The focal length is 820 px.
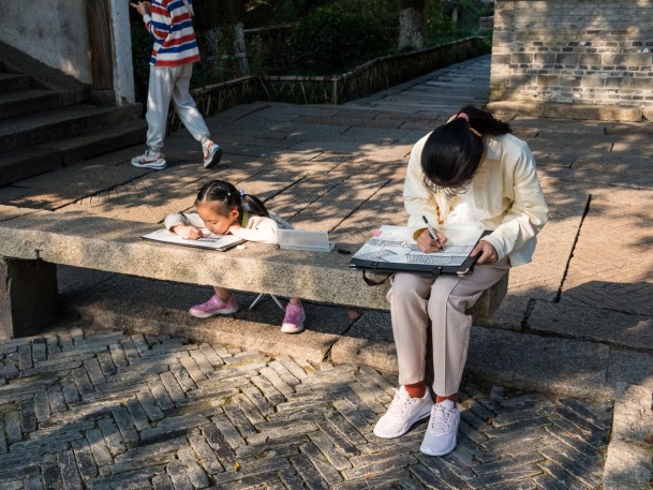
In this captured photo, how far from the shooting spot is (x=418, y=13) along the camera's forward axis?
1851 cm

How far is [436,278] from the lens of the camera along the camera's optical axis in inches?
126

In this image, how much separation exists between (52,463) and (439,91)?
12.2m

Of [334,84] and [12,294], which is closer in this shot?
[12,294]

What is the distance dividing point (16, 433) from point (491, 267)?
1999mm

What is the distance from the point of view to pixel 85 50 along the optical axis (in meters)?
8.91

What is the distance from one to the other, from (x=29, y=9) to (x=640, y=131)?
23.4 feet

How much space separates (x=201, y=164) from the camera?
7.81 meters

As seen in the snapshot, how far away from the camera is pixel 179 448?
10.3ft

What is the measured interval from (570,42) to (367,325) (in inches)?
311

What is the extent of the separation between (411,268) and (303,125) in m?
6.97

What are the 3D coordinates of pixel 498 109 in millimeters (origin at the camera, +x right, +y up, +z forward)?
(2314, 1823, 11146)

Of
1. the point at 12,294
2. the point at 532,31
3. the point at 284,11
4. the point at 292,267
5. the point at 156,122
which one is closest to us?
the point at 292,267

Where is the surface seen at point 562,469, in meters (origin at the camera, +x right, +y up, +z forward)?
(0.86, -0.81, 3.00)

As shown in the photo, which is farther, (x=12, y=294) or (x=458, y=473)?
(x=12, y=294)

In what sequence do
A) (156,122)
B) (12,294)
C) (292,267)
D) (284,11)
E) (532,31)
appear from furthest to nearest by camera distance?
(284,11)
(532,31)
(156,122)
(12,294)
(292,267)

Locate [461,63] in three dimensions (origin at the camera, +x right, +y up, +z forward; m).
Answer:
(3.53, 4.74, 21.58)

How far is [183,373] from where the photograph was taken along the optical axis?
12.3ft

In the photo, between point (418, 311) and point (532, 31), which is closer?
point (418, 311)

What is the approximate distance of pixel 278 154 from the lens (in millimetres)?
8243

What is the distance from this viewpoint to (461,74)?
17947 mm

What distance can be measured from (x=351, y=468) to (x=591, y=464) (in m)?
0.88

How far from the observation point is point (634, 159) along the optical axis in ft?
26.8
